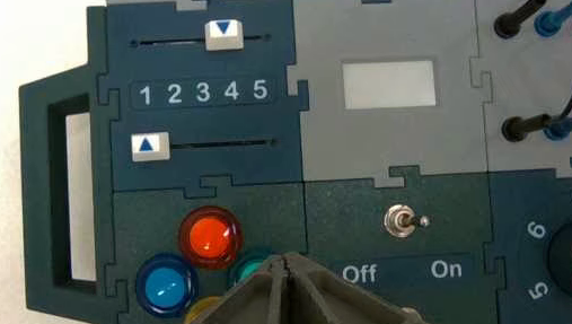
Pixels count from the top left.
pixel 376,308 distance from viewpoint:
10 centimeters.
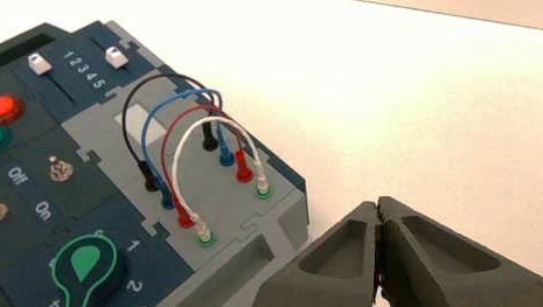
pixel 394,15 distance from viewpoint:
65 centimeters.
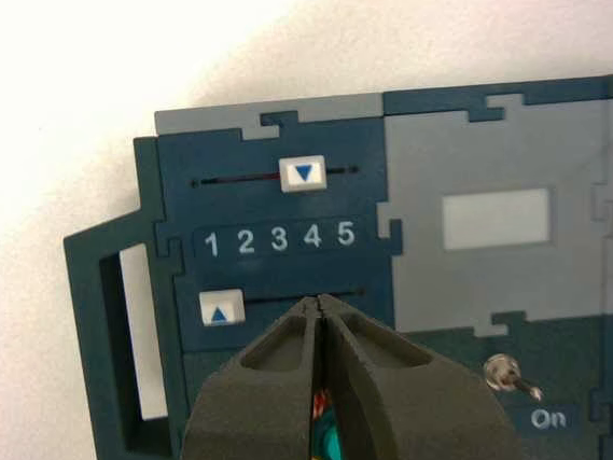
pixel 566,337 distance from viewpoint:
22 centimeters.
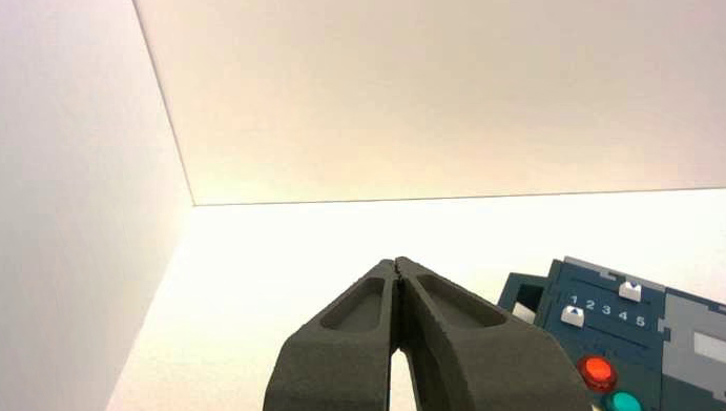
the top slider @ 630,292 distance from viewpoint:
45 centimeters.
